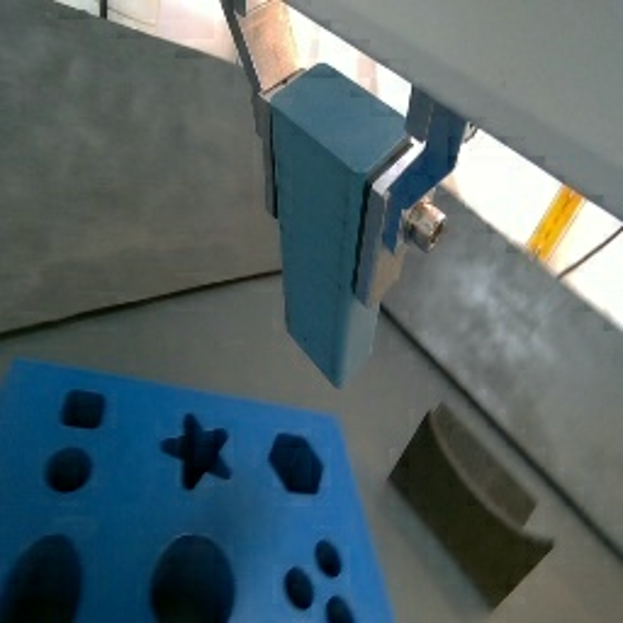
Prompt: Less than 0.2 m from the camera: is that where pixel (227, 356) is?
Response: nope

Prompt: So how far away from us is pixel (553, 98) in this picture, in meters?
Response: 0.060

